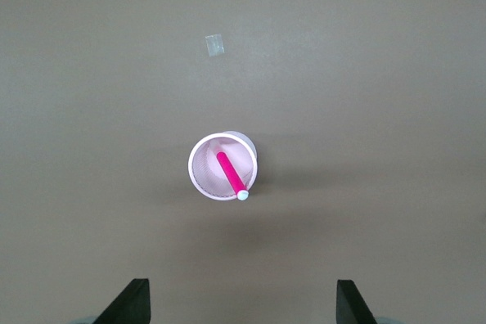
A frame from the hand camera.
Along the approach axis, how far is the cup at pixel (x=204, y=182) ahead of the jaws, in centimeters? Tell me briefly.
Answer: About 28.1 cm, forward only.
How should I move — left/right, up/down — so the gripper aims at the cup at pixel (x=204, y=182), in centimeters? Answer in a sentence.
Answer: Move 7.4 cm to the left and 1.7 cm up.
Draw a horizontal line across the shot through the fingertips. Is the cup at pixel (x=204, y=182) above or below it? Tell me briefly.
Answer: The cup at pixel (x=204, y=182) appears above the fingertips in the shot.
